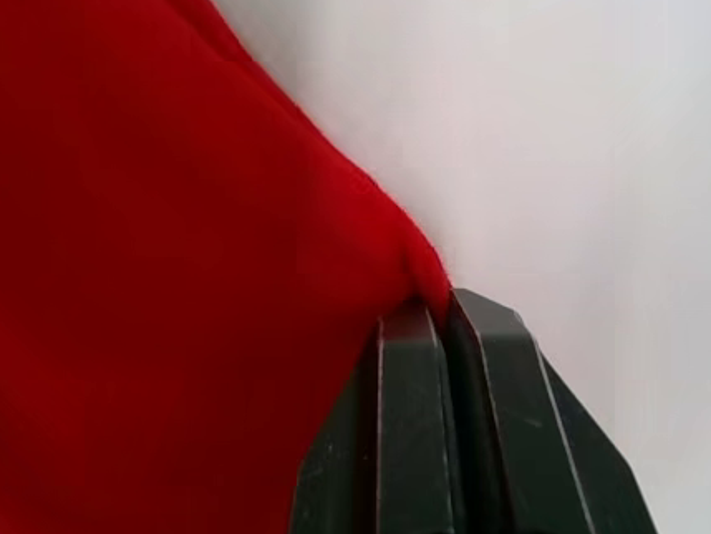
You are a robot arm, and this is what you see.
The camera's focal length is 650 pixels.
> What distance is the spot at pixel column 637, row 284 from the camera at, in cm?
That's 10.1 centimetres.
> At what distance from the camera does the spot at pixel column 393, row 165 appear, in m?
I'd estimate 0.096 metres.
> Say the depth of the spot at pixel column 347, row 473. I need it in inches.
The camera is 2.4 inches from the spot at pixel column 347, row 473.
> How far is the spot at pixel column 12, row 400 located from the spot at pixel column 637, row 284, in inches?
I'd say 3.7 inches.
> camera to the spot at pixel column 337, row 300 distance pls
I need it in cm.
I'd estimate 8.8 centimetres.
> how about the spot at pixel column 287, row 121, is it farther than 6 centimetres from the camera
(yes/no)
Yes
